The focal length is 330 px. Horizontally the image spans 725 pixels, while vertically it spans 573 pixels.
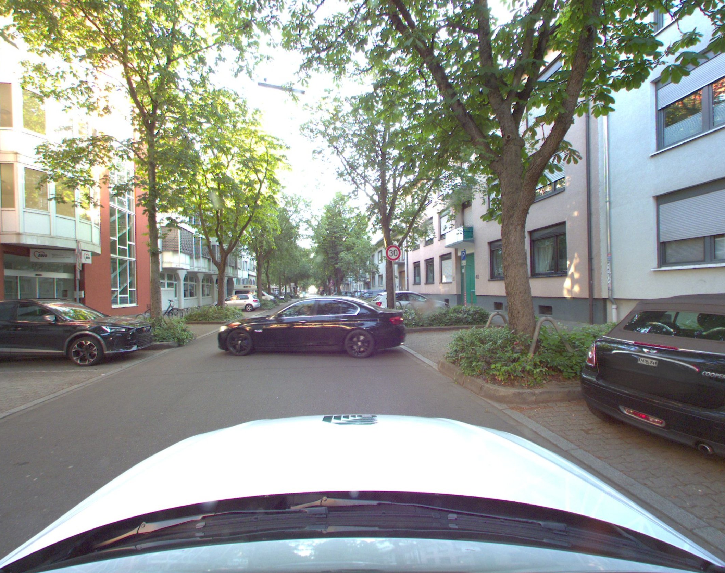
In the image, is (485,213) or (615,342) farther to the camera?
(485,213)

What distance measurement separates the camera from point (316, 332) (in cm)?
779

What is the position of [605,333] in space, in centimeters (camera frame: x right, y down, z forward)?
(263, 51, 376)

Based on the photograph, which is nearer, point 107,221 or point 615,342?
point 615,342

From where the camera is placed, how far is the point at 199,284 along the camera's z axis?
102 feet

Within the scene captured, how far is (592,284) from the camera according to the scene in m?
11.0

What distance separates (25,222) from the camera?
11405mm

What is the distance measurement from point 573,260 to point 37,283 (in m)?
21.0

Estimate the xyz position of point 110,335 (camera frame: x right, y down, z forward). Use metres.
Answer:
(-5.88, 1.12, 7.42)

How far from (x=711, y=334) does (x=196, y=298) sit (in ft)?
110

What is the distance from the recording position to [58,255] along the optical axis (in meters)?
12.9

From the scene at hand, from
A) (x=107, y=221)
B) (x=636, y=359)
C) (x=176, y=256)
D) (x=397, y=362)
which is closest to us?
(x=636, y=359)

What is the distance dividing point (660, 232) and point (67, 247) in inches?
781

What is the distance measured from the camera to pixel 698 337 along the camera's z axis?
9.92 feet

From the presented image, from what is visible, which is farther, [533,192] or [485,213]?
[485,213]

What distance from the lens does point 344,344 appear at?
25.3 feet

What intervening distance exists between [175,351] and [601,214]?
1345cm

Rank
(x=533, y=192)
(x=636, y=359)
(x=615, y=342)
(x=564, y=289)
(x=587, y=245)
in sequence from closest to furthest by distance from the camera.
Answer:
(x=636, y=359) < (x=615, y=342) < (x=533, y=192) < (x=587, y=245) < (x=564, y=289)

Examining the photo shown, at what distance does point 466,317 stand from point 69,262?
16.2m

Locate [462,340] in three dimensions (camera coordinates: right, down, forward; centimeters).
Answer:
(174, 94, 595)

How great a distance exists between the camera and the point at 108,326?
24.6 ft

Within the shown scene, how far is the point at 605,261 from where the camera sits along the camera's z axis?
35.0 ft

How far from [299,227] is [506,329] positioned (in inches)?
1080
